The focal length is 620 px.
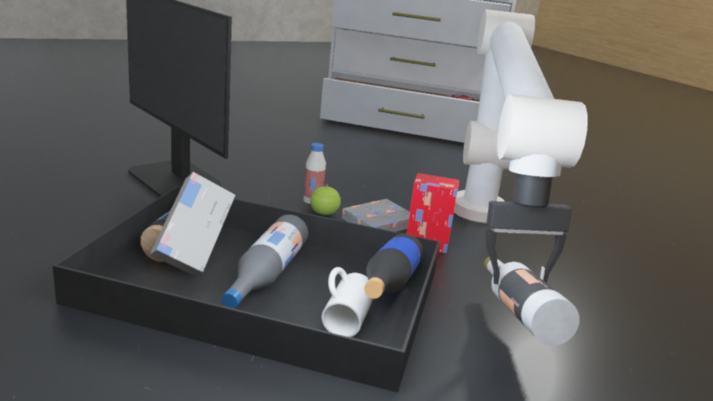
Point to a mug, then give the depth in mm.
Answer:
(348, 297), 1050 mm

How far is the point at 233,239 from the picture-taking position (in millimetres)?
1345

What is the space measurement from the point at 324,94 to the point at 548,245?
1054 millimetres

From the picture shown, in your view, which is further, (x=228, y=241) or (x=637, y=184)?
(x=637, y=184)

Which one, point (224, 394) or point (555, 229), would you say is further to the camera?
point (555, 229)

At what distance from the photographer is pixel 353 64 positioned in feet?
7.493

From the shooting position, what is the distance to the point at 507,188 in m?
1.822

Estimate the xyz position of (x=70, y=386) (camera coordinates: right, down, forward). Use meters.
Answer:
(-0.407, 0.265, 0.886)

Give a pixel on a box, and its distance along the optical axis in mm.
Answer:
[378,215], 1482 mm

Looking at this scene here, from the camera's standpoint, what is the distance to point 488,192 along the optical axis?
61.85 inches

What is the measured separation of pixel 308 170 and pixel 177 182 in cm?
34.0

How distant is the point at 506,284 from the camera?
41.77 inches

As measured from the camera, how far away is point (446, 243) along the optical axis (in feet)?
4.552

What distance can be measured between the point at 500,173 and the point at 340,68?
3.109 ft

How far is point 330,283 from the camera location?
104.8 centimetres

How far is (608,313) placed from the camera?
1227 millimetres

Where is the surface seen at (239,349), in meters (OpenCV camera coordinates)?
(-0.188, 0.239, 0.996)

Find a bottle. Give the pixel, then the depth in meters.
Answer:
[535,303], 0.952 meters

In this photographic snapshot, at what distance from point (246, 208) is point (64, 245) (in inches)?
14.57

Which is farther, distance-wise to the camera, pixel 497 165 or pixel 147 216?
pixel 497 165

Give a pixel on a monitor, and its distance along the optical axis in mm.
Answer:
(180, 82), 1491 mm
